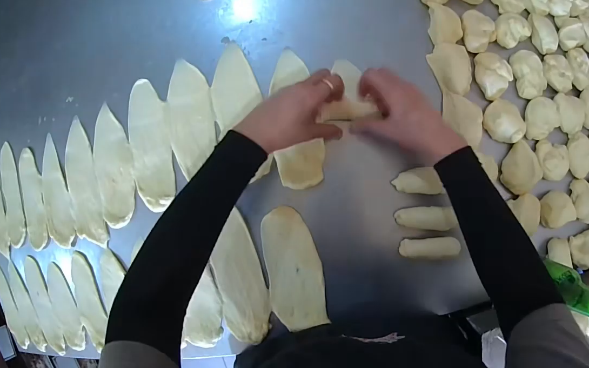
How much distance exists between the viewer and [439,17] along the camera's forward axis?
0.398m

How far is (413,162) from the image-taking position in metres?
0.473

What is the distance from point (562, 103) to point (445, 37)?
0.711ft

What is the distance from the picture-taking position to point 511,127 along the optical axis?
0.388 metres

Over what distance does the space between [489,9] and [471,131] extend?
0.713 ft

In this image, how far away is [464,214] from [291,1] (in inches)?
14.90

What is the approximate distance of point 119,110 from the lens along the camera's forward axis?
46.2cm

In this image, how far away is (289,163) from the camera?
17.45 inches

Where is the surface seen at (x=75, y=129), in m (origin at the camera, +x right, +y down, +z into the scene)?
(-0.373, -0.092, 0.467)

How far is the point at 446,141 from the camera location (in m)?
0.341

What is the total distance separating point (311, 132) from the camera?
14.97 inches

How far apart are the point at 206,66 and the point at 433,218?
38.3cm

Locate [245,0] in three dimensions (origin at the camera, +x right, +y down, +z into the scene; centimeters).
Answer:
(-8.4, -27.3, 44.6)

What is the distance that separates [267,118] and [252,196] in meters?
0.131

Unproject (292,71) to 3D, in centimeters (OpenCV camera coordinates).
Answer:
(-0.7, -15.3, 43.9)

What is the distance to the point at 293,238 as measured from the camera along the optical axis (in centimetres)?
44.5

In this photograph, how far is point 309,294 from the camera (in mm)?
444
